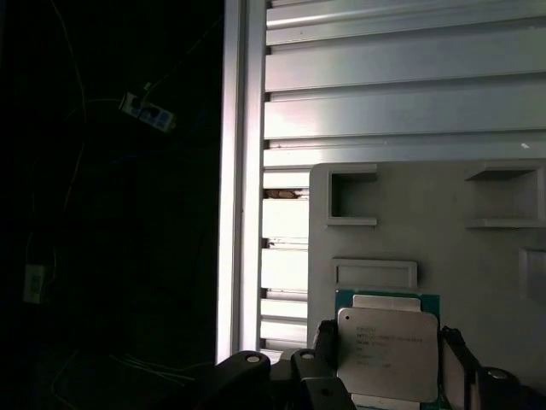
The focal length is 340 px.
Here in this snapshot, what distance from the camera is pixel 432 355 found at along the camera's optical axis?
142 mm

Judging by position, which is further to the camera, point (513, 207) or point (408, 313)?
point (513, 207)

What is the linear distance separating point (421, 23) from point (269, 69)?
0.393ft

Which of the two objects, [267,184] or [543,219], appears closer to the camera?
[543,219]

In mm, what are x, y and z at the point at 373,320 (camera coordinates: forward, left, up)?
(150, -45, -49)

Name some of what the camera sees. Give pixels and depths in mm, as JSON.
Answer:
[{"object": "cpu", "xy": [389, 354], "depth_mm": 146}]

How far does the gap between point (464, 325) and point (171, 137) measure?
1.114 metres

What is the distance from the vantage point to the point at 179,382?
3.689ft

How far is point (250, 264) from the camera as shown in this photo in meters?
0.273

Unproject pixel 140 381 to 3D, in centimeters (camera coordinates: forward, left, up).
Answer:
(116.4, 45.6, -59.0)

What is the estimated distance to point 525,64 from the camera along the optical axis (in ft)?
0.762

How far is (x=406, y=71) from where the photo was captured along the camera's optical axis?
25.2 cm

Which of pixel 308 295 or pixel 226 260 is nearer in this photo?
pixel 308 295

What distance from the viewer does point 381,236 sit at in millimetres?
243

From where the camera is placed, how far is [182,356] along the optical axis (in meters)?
1.124

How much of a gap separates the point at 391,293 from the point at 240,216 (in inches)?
5.84

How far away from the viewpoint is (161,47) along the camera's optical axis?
120.9 centimetres

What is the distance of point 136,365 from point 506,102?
128.3cm
